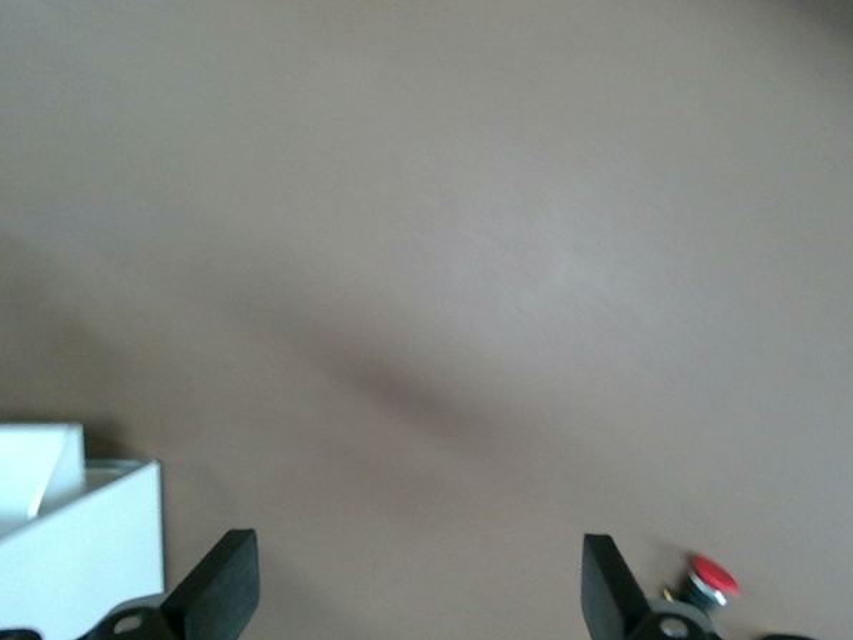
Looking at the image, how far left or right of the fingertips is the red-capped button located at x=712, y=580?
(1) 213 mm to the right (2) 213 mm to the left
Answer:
(1)
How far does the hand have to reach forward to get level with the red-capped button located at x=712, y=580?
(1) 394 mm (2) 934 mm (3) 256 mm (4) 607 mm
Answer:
(3)
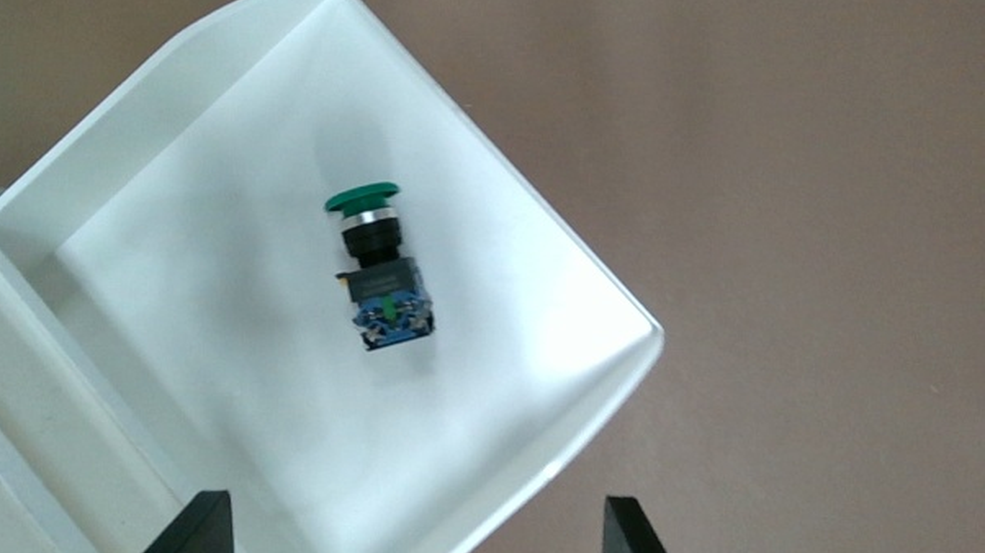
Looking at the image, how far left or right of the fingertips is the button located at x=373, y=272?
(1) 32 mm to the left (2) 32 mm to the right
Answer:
(1)
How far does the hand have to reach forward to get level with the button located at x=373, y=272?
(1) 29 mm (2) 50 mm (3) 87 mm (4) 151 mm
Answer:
(4)
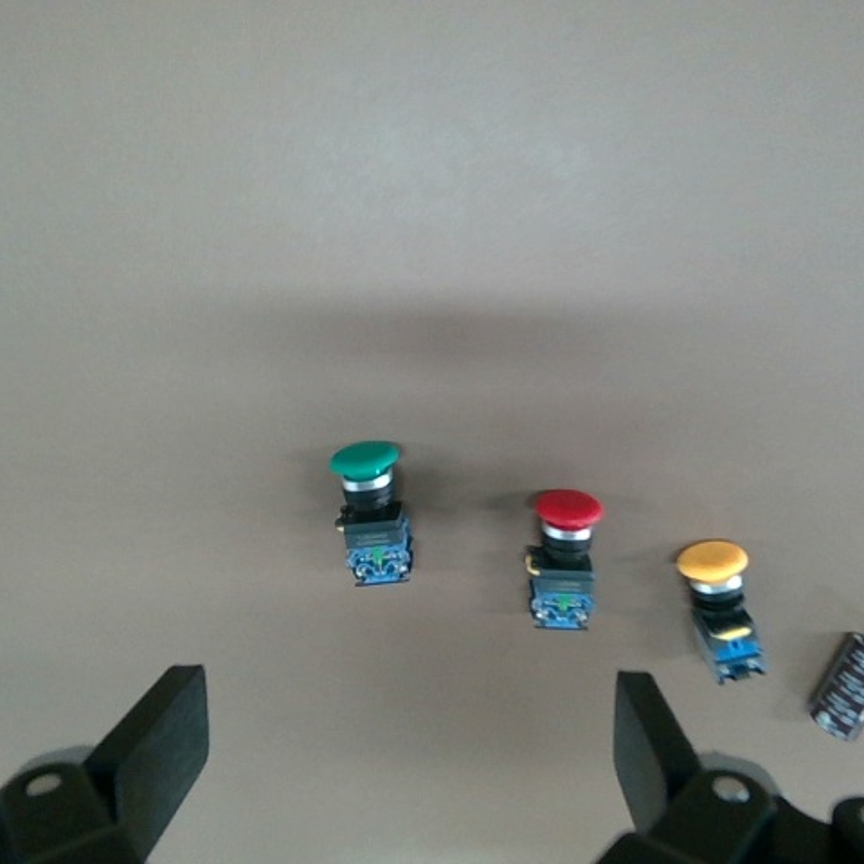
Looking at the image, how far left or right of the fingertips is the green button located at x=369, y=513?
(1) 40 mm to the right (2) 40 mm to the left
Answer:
(2)
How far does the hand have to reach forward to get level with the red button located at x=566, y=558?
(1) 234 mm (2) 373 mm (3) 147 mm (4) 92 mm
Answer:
(1)
